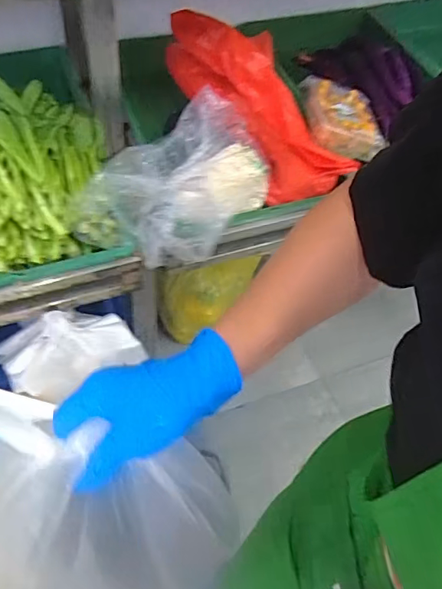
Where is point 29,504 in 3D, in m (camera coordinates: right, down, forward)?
(-0.123, 0.133, 0.322)

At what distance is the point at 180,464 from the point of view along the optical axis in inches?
15.20

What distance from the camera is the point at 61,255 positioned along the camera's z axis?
0.738 meters

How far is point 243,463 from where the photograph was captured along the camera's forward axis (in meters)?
1.286

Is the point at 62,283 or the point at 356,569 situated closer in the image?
the point at 356,569

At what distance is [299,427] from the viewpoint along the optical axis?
1337 mm

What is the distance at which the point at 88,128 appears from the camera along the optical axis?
821 mm

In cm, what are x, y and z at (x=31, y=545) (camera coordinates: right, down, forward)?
(-11.9, 15.5, 31.7)

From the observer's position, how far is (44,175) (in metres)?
0.694

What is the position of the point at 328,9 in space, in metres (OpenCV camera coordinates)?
(0.251, -0.669, 1.121)

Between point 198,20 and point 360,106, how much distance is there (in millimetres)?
342

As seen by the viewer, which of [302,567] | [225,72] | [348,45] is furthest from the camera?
[348,45]

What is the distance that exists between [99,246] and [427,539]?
58.5 centimetres

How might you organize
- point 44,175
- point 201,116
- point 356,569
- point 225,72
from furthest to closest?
point 225,72 > point 201,116 > point 44,175 > point 356,569

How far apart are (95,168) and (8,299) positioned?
256mm

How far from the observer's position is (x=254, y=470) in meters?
1.291

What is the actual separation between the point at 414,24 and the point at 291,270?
1.184m

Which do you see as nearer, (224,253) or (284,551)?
(284,551)

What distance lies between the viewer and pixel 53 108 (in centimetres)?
76.1

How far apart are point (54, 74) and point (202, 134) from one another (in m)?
0.481

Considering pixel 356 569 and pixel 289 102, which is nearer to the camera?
pixel 356 569

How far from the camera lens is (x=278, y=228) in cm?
83.5

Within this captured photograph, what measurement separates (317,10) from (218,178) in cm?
65.8
